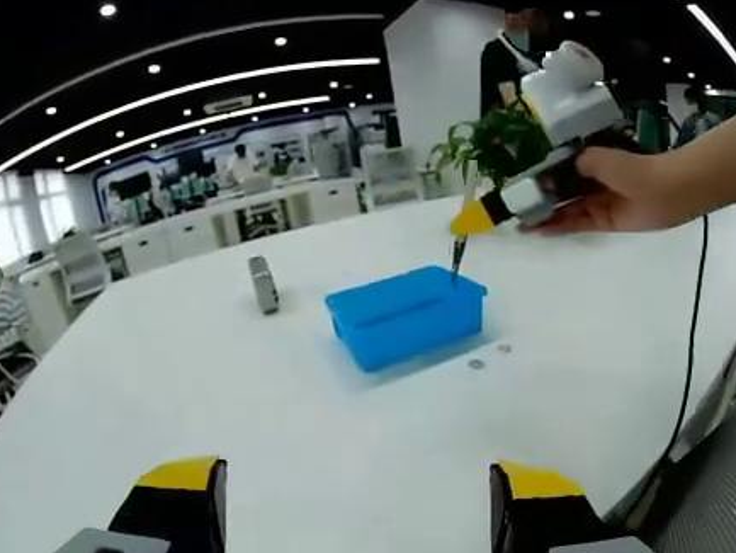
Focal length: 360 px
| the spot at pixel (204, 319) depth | 1.9ft |
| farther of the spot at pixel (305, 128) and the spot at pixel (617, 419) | the spot at pixel (305, 128) |
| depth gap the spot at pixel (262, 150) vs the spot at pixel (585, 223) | 16.4ft |
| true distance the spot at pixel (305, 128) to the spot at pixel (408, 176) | 9.9ft |
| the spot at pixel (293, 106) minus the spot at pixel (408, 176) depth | 6.9ft |
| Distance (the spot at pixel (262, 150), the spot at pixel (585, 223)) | 18.6ft |
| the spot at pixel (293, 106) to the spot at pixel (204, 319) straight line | 18.0ft |
